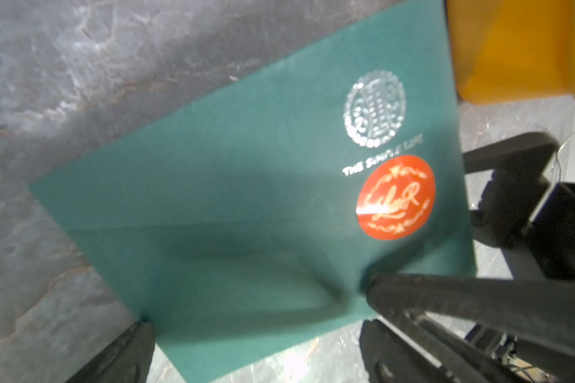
> Sliding the camera sideways to get the round red seal out of the shot quickest, which way should it move, left or right?
left
> Panning which way, right or left, would be a mistake if you want the round red seal centred in the shot?
left
